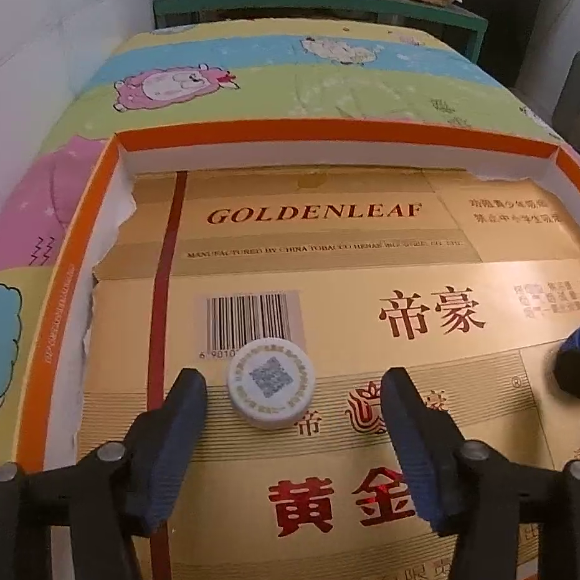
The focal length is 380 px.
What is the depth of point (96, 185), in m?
0.161
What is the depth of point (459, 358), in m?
0.141
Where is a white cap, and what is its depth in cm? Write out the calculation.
Position in the image: (270, 377)
Endpoints: (239, 349), (302, 413)
Span in the image = √((302 - 239)² + (413 - 349)²) = 90 px
Physical span ≈ 2.9 cm
Distance = focal length · physical span / span in the image = 380 · 2.9 / 90 = 12.2 cm
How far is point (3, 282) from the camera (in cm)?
15.7
